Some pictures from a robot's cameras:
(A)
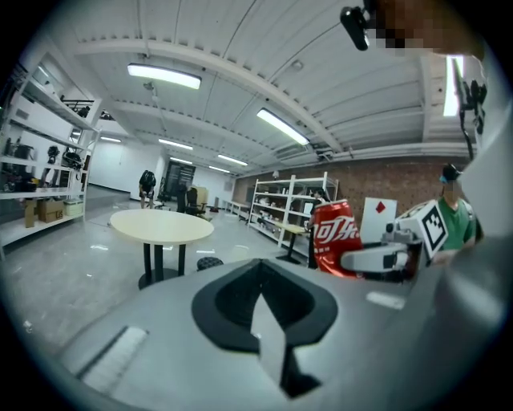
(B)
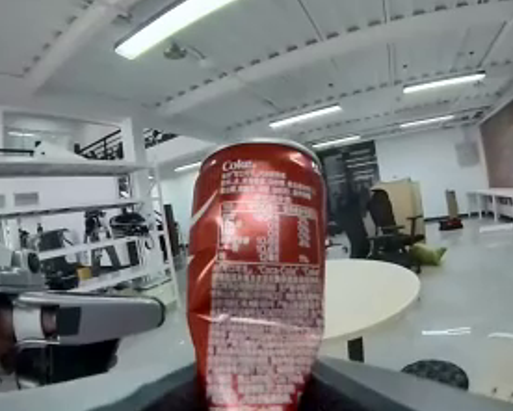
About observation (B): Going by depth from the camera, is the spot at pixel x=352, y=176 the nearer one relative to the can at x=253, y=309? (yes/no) No.
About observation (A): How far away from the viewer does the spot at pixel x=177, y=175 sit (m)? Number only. 4.58
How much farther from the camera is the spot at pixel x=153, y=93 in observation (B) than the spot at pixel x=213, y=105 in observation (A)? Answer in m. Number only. 1.47
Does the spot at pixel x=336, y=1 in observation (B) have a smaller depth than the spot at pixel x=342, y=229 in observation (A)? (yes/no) No.
